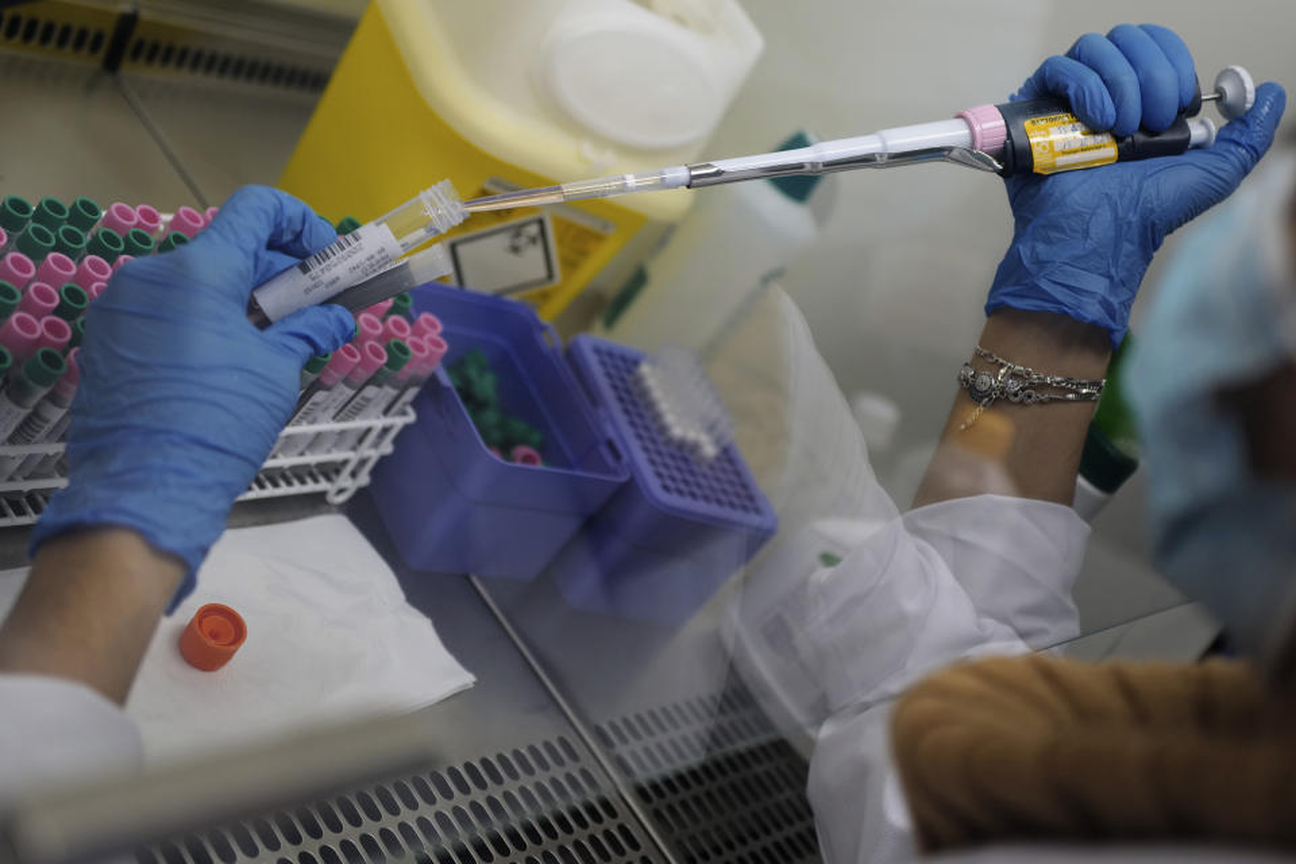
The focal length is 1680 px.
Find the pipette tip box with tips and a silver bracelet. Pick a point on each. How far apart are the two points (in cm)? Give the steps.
Pipette tip box with tips: at (582, 488), depth ≈ 76.7 cm
Silver bracelet: at (1021, 385), depth ≈ 73.1 cm
Offset across the image ≈ 19.7 cm
Depth offset = 76.7 − 73.1 = 3.6 cm
Straight-line distance = √(offset across the image² + depth offset²) = √(19.7² + 3.6²) = 20.0 cm
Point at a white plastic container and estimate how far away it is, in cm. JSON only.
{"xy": [714, 262], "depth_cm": 92.9}
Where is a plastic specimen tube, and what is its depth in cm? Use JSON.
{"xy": [359, 254], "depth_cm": 65.9}
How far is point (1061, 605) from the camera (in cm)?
71.4
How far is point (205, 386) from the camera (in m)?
0.600
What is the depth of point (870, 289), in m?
0.893
